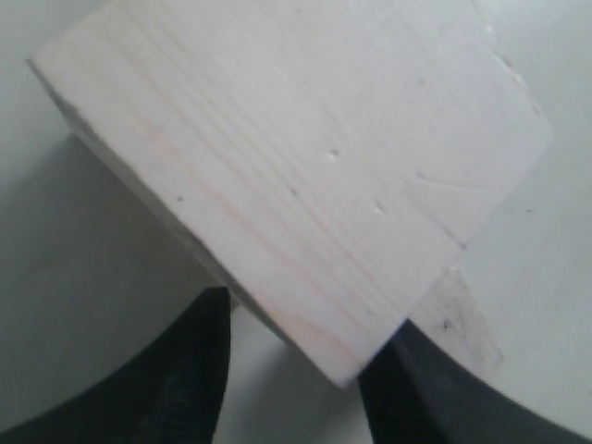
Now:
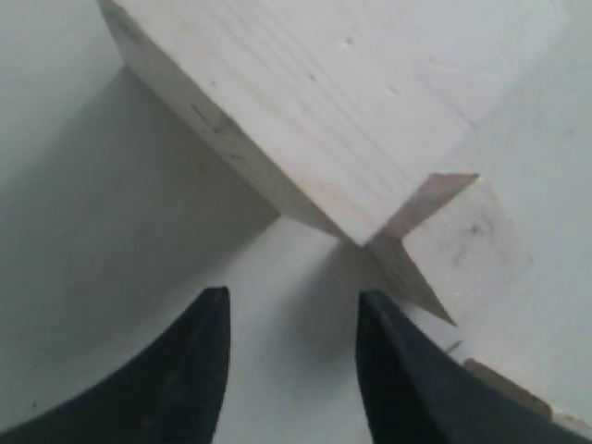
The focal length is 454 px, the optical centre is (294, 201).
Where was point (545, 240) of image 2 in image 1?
[506, 321]
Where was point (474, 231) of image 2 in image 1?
[445, 327]
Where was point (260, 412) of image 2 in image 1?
out of view
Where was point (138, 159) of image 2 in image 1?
[80, 236]
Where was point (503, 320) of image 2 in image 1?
hidden
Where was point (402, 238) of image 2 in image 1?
hidden
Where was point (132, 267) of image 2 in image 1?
[64, 362]
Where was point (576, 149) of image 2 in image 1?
[535, 229]
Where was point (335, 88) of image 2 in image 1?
[319, 203]
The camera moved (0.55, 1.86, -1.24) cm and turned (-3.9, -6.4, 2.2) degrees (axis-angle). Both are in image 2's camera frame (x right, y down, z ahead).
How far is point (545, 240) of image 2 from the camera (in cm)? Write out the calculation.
In image 1: (506, 321)
Lens distortion: small
Without the rotation = (506, 321) rotated by (3.9, 6.4, -2.2) degrees = (572, 285)
Shift in y = 285 - 240 = 45 px
Pixels from centre = 285 - 201 = 84 px
Depth = (focal length × move down - pixels from centre × move ahead) / shift = (454 × 1.86 - 84 × (-1.24)) / 45 = (844.44 - (-104.16)) / 45 = 948.6 / 45 = 21.1 cm
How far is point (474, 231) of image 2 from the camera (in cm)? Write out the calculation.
In image 1: (445, 327)
Lens distortion: small
Without the rotation = (445, 327) rotated by (3.9, 6.4, -2.2) degrees = (505, 292)
Shift in y = 292 - 231 = 61 px
Pixels from centre = 292 - 201 = 91 px
Depth = (focal length × move down - pixels from centre × move ahead) / shift = (454 × 1.86 - 91 × (-1.24)) / 61 = (844.44 - (-112.84)) / 61 = 957.28 / 61 = 15.7 cm
